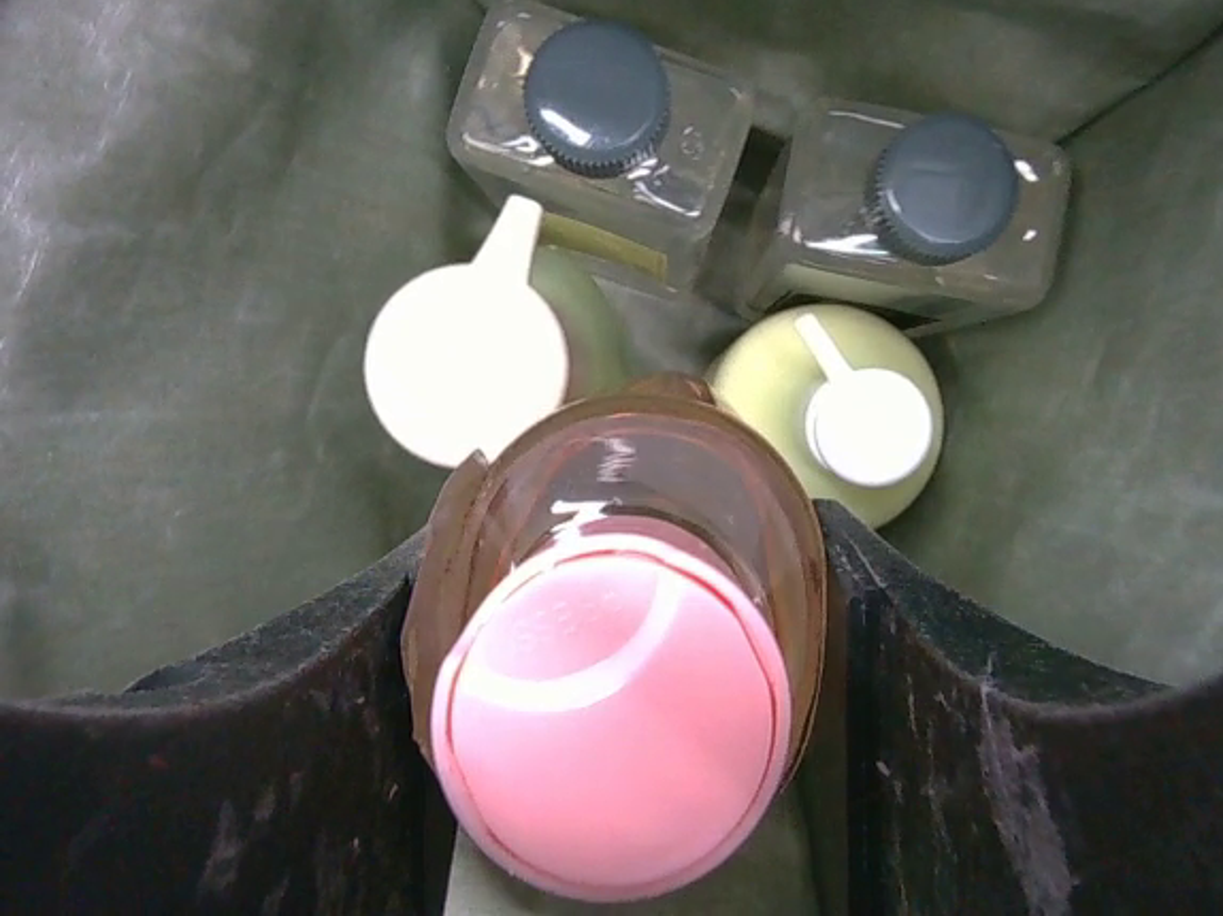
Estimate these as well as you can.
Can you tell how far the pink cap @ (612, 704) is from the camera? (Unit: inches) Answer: It's roughly 3.0 in from the lens.
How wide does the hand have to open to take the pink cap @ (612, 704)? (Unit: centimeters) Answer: Somewhere near 3.4 cm.
